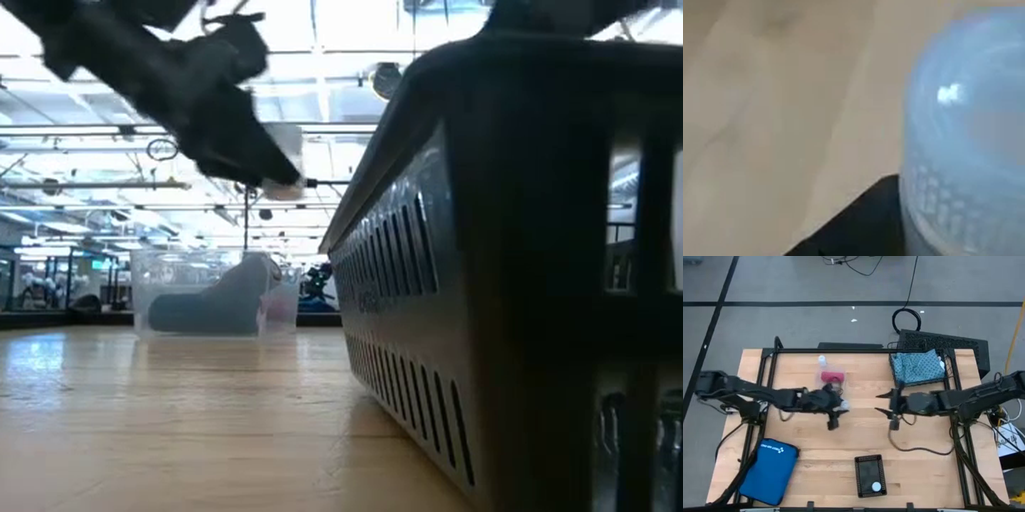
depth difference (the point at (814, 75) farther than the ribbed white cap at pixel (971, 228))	23.0 cm
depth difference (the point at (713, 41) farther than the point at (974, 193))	26.0 cm
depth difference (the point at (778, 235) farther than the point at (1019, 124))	18.7 cm
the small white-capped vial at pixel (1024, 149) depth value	6.6 cm
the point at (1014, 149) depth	6.7 cm
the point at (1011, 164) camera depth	6.6 cm
